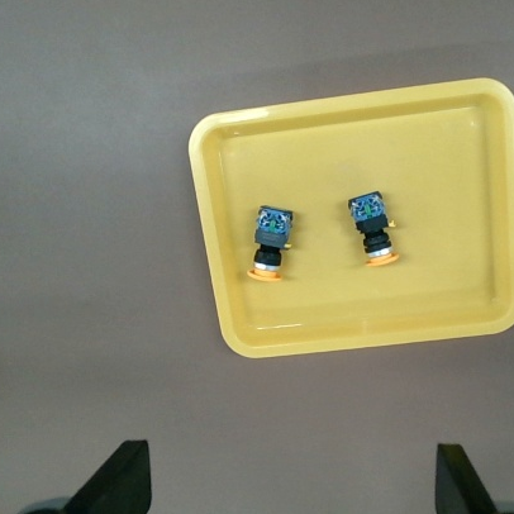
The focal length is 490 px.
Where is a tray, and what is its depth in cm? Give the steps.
Pixel: (433, 146)
Edges: (349, 95), (377, 344)
Apparent size = √((377 − 349)² + (344 − 95)²) = 251 px
Actual size ≈ 26.3 cm
Depth = focal length × actual size ÷ apparent size = 490 × 26.3 ÷ 251 = 51.3 cm
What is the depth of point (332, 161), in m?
0.525
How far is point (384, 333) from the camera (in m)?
0.543
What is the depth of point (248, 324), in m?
0.570
